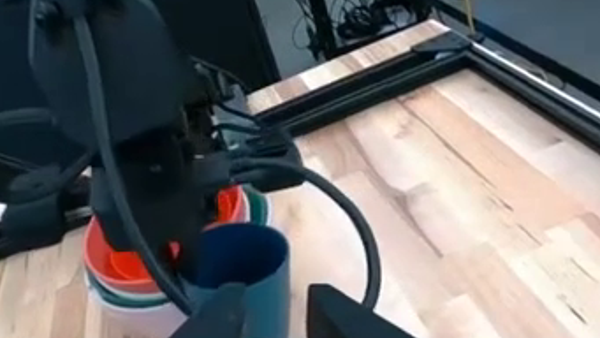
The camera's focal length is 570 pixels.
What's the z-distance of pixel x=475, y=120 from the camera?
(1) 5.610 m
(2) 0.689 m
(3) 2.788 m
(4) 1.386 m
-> 2
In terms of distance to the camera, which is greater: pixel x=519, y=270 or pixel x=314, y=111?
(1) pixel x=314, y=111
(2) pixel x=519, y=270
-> 1
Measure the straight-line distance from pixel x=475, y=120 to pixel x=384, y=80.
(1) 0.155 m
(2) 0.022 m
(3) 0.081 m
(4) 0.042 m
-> 1
